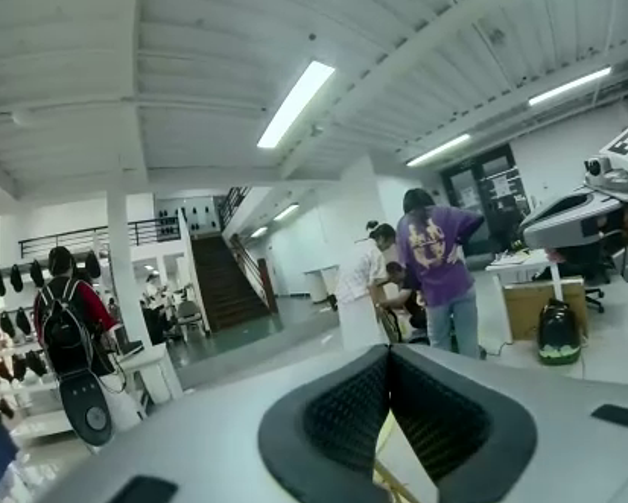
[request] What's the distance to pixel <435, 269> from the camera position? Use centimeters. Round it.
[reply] It's about 124 cm away.
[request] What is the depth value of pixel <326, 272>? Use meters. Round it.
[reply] The camera is 4.92 m from pixel <326, 272>.
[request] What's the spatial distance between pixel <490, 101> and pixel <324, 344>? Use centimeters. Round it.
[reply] I get 460 cm.
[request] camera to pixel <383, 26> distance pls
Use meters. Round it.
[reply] Close to 1.34 m.
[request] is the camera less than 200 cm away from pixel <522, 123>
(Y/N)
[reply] N
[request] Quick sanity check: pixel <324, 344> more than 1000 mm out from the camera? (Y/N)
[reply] Y
